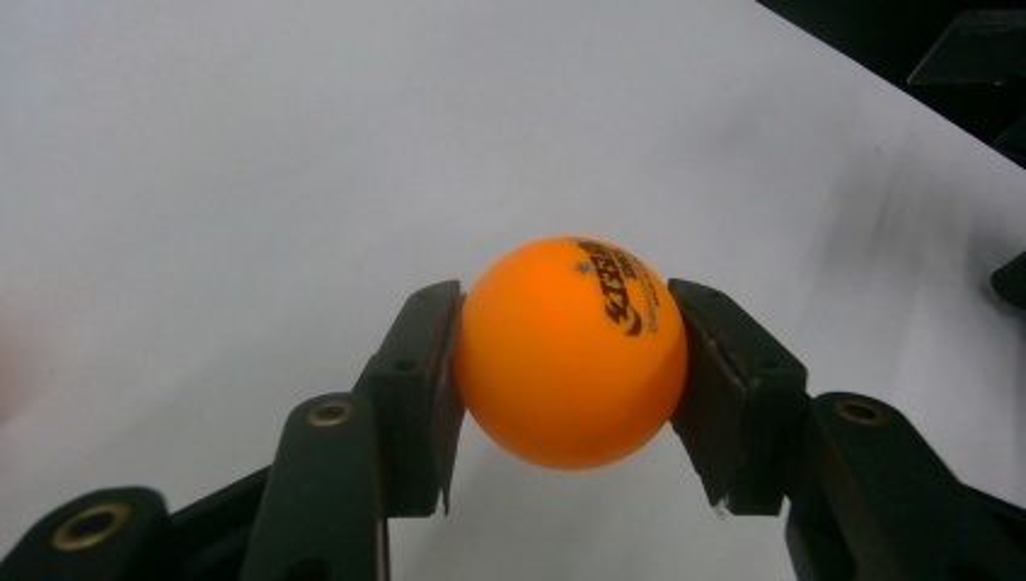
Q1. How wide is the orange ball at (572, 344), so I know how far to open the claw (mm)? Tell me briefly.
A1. The estimated width of the orange ball at (572, 344) is 33 millimetres.

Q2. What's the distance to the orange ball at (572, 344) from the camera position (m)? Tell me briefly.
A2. Looking through the camera, the orange ball at (572, 344) is about 0.066 metres away.

